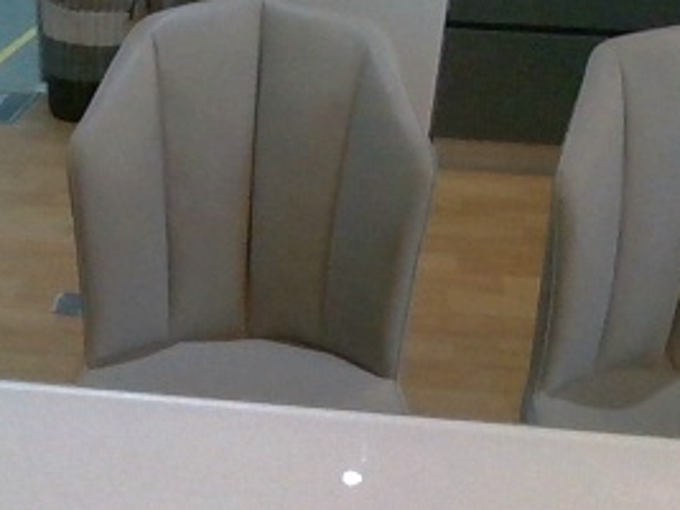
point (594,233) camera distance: 1.35 m
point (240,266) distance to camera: 1.46 m
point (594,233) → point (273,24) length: 0.50 m
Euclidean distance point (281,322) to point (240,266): 0.10 m
